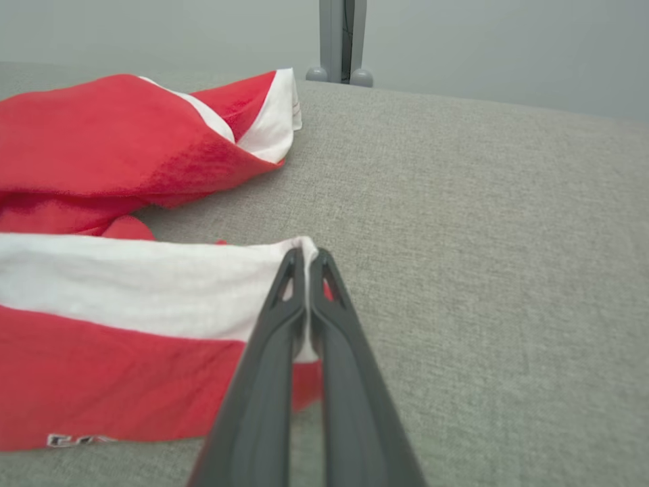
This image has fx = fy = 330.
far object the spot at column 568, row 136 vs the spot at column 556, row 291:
spot at column 568, row 136
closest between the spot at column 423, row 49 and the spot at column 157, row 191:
spot at column 157, row 191
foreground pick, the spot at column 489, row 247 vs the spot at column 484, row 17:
spot at column 489, row 247
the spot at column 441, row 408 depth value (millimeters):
121
